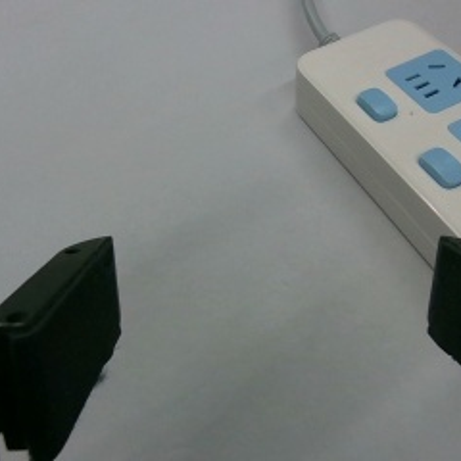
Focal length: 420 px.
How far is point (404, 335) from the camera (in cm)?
15.9
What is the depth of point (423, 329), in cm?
16.0
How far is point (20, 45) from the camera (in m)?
0.281
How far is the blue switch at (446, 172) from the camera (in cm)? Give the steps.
True size: about 1.9 cm
Opposite edges: (426, 152), (460, 186)
Size in the image = sqrt((460 - 426)^2 + (186 - 152)^2) = 48 px
Distance from the camera = focal length * true size / size in the image = 420 * 1.9 / 48 = 16.6 cm
